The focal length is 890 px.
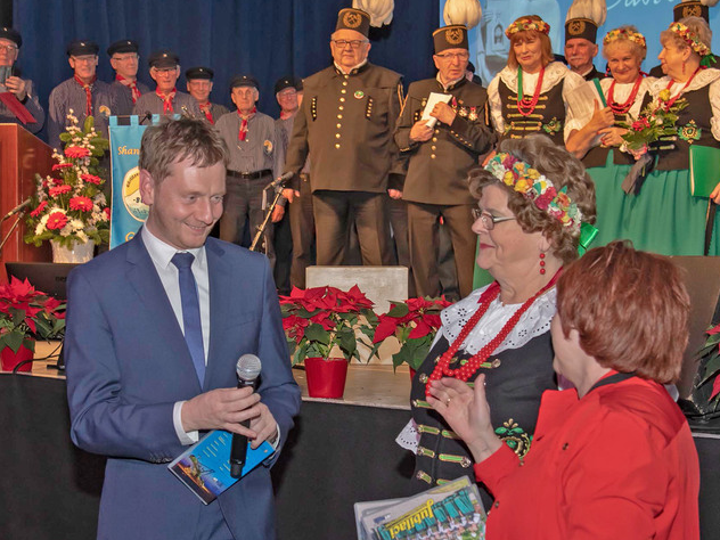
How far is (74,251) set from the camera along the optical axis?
19.4 ft

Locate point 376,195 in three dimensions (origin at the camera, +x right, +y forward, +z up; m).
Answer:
(0.12, 6.36, 0.53)

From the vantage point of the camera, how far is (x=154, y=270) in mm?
1714

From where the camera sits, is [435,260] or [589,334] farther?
[435,260]

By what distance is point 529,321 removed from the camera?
1716mm

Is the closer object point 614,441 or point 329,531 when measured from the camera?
point 614,441

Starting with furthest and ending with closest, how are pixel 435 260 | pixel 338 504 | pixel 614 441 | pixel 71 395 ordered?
pixel 435 260
pixel 338 504
pixel 71 395
pixel 614 441

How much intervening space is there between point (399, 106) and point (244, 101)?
1.53 m

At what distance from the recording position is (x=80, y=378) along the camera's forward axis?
1640 mm

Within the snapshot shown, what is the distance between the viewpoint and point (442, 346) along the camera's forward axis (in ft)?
6.12

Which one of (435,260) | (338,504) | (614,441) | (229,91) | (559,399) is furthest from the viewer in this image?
(229,91)

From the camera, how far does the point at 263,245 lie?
19.8 ft

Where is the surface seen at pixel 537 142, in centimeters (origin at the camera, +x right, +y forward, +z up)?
(36, 180, 26)

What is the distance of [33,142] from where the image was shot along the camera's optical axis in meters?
6.11

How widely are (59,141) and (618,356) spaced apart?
6.48 m

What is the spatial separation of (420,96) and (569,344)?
4981 mm

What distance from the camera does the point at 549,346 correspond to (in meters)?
1.66

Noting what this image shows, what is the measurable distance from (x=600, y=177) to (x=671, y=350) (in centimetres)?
447

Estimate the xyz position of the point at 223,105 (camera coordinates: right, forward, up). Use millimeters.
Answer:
(-1174, 7759, 1422)

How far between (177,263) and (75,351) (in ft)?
0.81

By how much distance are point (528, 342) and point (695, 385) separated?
71 cm

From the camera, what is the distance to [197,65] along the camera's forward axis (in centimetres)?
786

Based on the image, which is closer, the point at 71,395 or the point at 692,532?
the point at 692,532
